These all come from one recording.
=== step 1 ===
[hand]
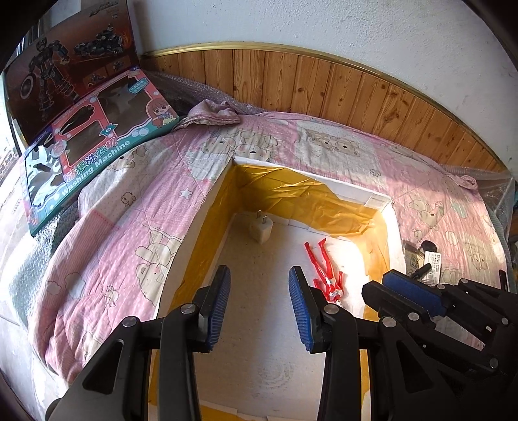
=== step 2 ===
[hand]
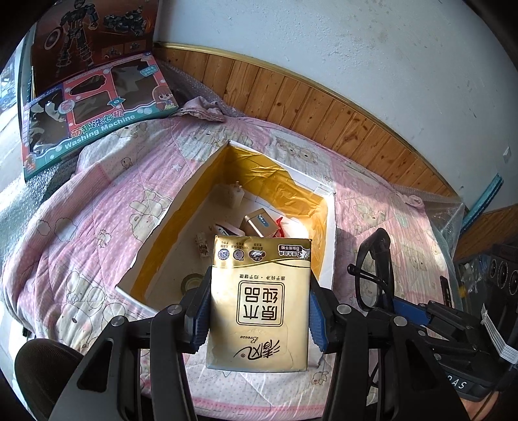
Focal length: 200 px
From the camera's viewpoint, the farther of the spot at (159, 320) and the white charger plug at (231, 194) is the white charger plug at (231, 194).
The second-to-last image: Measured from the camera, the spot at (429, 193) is forty-two centimetres away.
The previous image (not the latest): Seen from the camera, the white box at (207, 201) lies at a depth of twenty-two centimetres.
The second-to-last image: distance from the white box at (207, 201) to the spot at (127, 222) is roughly twenty-two centimetres
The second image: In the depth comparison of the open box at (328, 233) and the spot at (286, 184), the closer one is the open box at (328, 233).
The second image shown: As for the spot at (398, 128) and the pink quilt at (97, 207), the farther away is the spot at (398, 128).
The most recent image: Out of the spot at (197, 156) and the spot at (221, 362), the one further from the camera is the spot at (197, 156).
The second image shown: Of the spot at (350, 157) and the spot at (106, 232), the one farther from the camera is the spot at (350, 157).
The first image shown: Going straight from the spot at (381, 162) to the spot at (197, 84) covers sixty centimetres.
